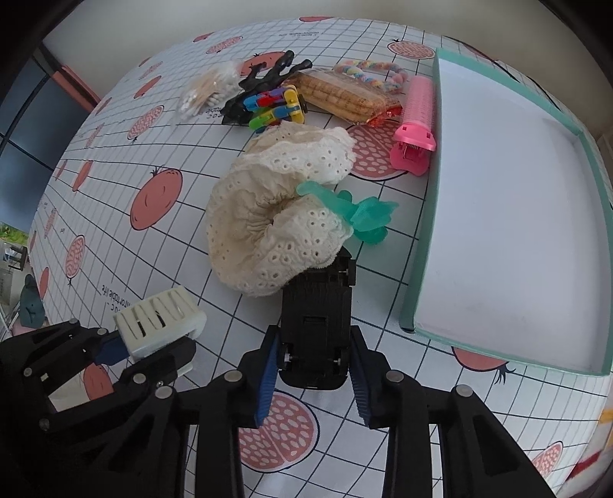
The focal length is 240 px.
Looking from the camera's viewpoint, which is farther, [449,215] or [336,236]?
[449,215]

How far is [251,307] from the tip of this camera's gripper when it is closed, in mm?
43

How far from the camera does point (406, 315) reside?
112mm

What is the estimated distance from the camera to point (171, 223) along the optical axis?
169mm

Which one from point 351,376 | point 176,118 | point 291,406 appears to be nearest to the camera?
point 351,376

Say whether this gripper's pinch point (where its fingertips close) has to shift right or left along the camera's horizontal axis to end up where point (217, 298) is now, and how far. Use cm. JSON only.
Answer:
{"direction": "left", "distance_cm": 6.3}

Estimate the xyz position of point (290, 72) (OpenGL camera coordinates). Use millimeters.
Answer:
(-19, 191, -168)

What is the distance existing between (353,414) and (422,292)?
8.2cm

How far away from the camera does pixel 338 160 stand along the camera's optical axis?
0.388 ft

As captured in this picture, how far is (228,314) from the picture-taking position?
0.144m

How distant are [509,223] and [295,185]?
152 millimetres

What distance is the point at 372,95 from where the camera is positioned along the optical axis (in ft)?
0.438

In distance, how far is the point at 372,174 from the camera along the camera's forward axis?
149 millimetres

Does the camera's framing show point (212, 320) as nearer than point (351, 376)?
No

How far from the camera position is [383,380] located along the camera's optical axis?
0.250 feet

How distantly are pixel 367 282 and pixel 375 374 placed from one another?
0.207ft

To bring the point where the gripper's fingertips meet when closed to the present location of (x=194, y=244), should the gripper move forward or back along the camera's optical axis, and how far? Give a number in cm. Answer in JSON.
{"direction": "forward", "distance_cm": 3.1}

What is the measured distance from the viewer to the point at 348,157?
0.125 meters

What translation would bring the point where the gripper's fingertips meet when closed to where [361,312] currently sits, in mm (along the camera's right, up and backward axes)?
(28, 13, -3)

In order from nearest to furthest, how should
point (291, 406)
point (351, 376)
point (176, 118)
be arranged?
point (351, 376) < point (291, 406) < point (176, 118)

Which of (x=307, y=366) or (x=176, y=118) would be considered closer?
(x=307, y=366)

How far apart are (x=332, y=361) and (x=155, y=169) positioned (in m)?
0.245

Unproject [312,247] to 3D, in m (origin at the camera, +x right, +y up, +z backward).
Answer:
(0.001, 0.010, -0.102)

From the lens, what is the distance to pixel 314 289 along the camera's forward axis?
0.111 m

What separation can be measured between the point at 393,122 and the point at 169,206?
20.3 centimetres

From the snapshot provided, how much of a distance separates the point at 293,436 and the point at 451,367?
0.348ft

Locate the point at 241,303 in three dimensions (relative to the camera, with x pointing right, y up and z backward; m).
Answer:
(-0.044, -0.021, -0.144)
